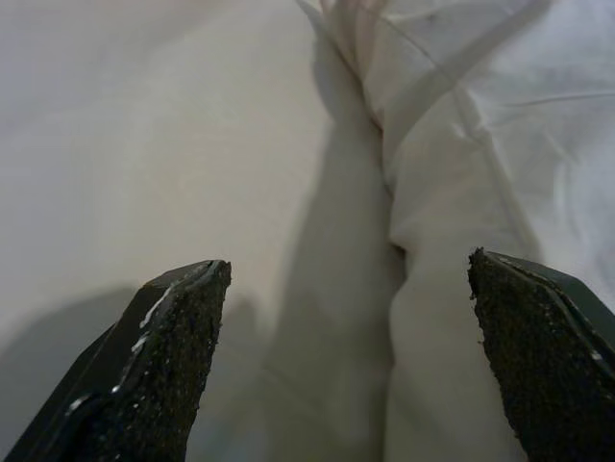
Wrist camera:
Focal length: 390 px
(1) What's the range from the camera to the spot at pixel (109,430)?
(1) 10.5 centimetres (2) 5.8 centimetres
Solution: 2
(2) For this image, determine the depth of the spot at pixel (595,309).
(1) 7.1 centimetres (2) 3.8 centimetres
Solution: 1
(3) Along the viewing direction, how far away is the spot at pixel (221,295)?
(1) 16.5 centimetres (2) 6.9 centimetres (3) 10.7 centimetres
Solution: 3
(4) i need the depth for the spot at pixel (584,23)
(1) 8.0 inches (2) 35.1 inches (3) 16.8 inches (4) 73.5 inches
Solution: 1
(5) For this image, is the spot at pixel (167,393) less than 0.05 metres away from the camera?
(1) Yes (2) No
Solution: 2
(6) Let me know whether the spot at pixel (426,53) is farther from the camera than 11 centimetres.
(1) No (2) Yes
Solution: 2
